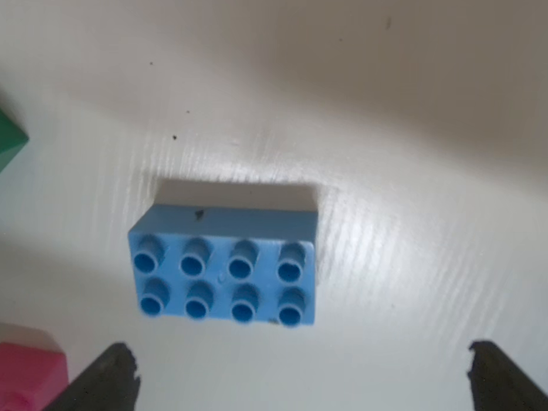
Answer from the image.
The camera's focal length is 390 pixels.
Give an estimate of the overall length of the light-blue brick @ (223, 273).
Maybe 62mm.

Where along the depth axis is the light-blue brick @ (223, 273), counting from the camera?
I'd estimate 133mm.

